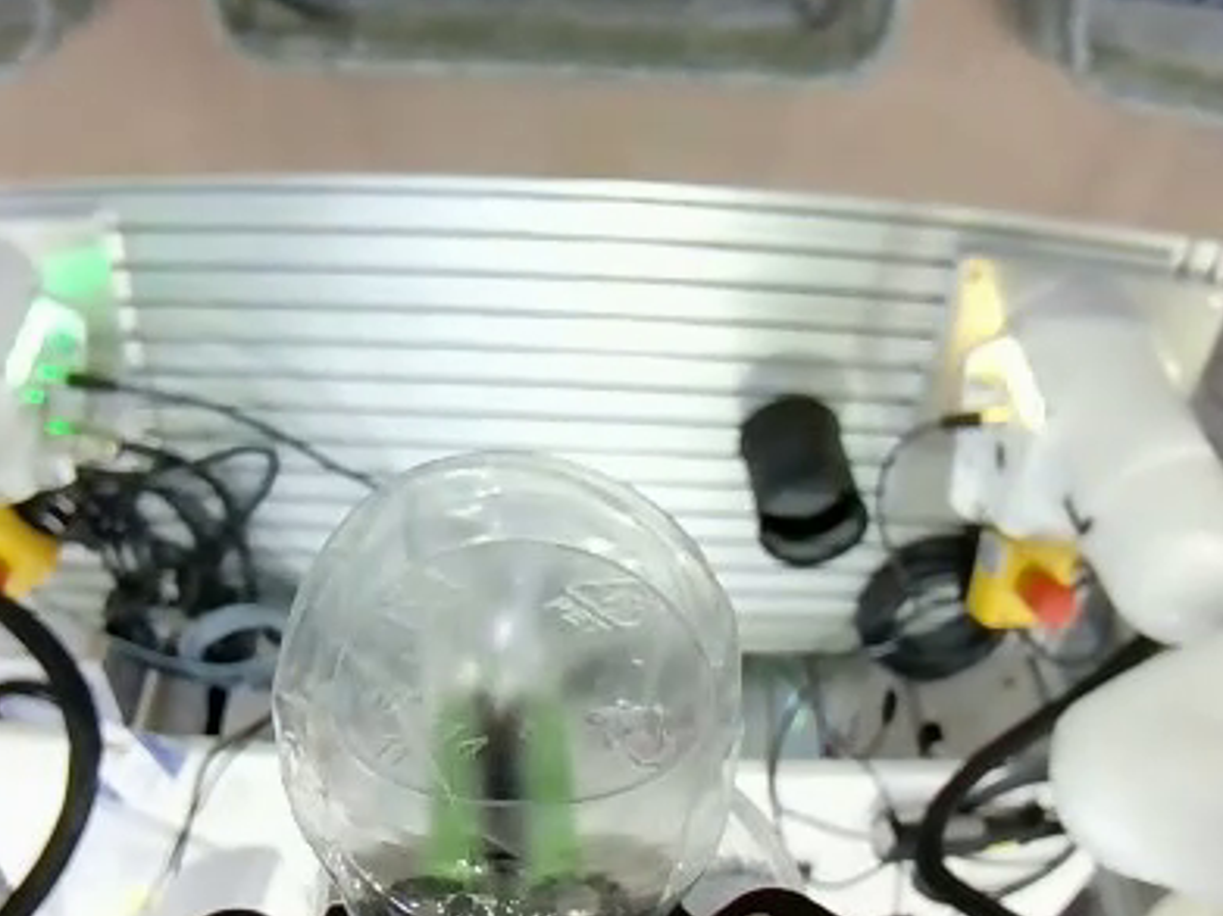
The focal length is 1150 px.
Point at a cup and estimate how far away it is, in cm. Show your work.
Location: (514, 679)
Edge pixels: (295, 812), (727, 812)
Size in the image = 727 - 295 = 432 px
Actual size ≈ 4.1 cm
Distance from the camera = focal length · actual size / size in the image = 1150 · 4.1 / 432 = 10.9 cm
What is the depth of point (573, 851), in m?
0.096
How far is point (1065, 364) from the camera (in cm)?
71.2
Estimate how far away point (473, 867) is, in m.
0.096
